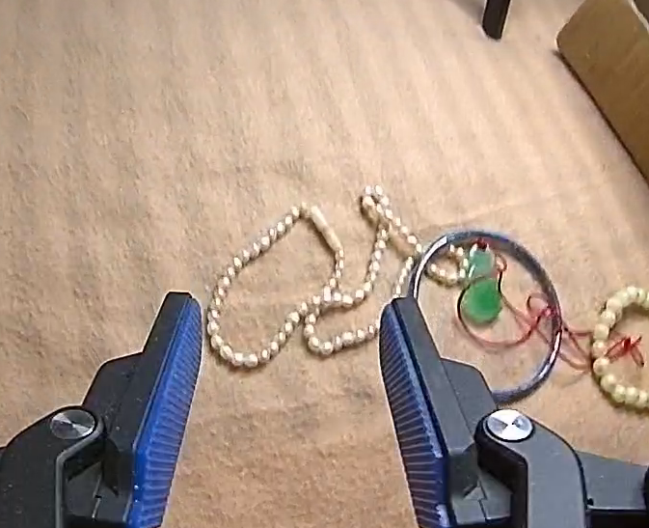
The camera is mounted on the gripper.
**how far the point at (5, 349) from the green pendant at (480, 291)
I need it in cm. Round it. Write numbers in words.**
seventeen centimetres

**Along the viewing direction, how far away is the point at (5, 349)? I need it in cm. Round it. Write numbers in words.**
seventeen centimetres

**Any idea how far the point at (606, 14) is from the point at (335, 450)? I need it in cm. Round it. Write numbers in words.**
twenty-five centimetres

